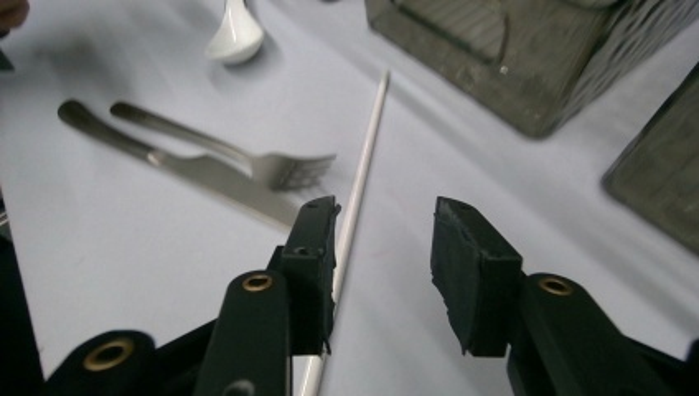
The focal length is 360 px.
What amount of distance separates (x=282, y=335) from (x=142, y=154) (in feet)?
0.702

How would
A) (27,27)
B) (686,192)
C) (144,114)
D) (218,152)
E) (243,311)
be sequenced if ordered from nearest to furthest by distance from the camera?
(243,311), (686,192), (218,152), (144,114), (27,27)

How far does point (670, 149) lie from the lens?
0.439 feet

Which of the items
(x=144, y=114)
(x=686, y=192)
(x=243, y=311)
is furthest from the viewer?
(x=144, y=114)

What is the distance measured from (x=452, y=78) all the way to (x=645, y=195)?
0.113 m

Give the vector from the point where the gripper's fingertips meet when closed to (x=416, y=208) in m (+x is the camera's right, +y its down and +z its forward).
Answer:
(0.025, -0.001, 0.070)

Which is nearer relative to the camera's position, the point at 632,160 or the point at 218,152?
the point at 632,160

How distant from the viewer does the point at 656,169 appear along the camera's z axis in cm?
14.3

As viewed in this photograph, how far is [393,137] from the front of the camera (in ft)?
0.676

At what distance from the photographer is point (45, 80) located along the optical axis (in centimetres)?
28.9

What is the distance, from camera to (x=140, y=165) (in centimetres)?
22.7

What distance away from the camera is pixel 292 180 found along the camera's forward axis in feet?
0.660

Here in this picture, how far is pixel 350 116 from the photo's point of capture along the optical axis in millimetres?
219

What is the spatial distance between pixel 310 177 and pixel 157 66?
172 millimetres

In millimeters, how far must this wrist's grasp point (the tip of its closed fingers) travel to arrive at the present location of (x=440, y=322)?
70

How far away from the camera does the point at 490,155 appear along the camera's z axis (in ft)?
0.624

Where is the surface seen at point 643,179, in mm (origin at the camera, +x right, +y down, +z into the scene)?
(124, -8, 150)

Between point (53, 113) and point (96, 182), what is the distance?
0.091 metres

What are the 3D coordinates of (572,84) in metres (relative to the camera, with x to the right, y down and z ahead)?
(0.099, -0.050, 0.158)

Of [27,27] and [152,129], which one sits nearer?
[152,129]

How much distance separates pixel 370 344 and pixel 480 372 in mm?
46

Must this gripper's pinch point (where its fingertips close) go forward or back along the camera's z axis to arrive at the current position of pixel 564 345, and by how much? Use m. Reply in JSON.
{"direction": "back", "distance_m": 0.059}

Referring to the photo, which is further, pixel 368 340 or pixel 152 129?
pixel 152 129

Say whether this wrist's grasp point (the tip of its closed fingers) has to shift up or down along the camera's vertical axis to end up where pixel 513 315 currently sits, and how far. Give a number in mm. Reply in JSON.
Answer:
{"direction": "down", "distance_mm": 17}

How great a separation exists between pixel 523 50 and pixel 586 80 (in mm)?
34

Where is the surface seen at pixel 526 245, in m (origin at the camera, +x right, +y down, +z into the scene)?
(0.082, 0.022, 0.165)

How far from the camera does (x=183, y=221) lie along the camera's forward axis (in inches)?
7.93
